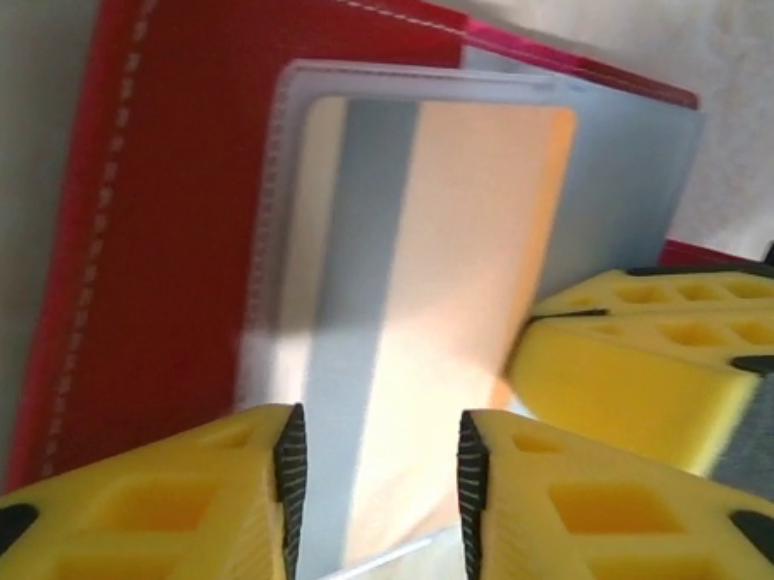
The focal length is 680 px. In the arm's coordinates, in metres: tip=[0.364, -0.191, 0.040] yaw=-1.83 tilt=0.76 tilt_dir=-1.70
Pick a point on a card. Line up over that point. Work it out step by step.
Card: at (424, 289)
Spot straight below the gripper: (317, 389)
Error right in the picture ≈ 0.021 m
Error up in the picture ≈ 0.011 m
Picture right, in the arm's axes = (cos(yaw), sin(yaw)) = (cos(-1.83), sin(-1.83)) = (-0.256, -0.967)
Picture up, in the arm's axes = (-sin(yaw), cos(yaw)) = (0.967, -0.256)
Move = error right · picture right + error up · picture up = 0.021 · (-0.256, -0.967) + 0.011 · (0.967, -0.256) = (0.005, -0.023) m
New position = tip + move = (0.364, -0.191) + (0.005, -0.023) = (0.369, -0.214) m
Distance to move = √(0.005² + (-0.023)²) = 0.024 m
Lined up before moving (within 0.02 m)? 0.024 ≥ 0.02, so no
